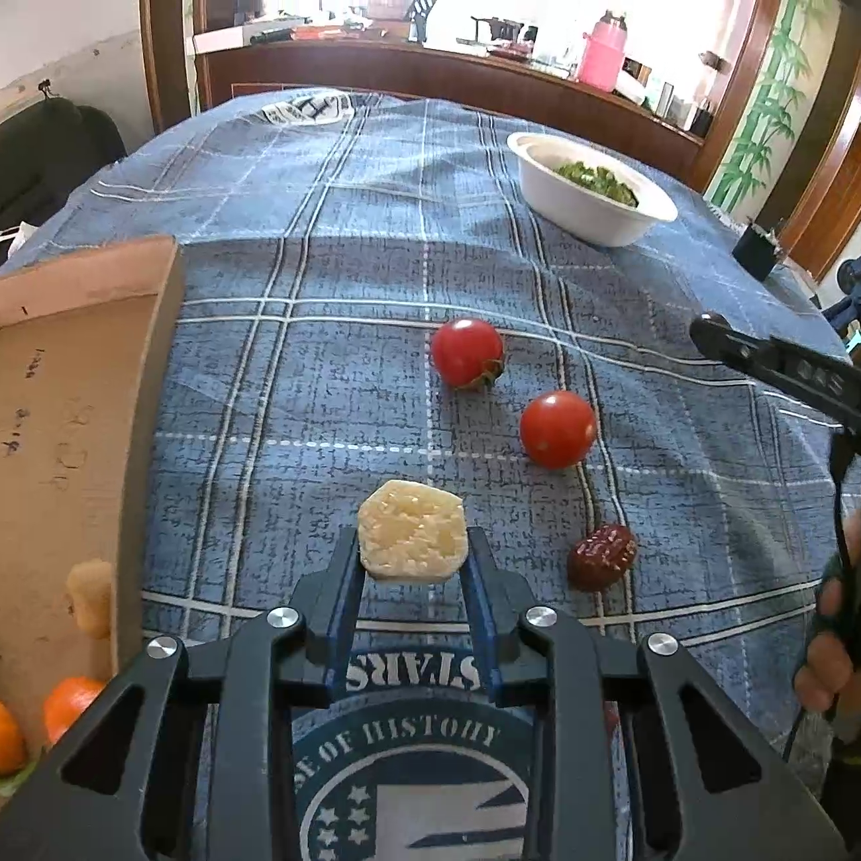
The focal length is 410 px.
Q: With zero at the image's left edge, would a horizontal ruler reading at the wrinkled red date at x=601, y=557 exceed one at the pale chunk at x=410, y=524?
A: Yes.
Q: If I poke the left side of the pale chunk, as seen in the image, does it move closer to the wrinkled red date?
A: Yes.
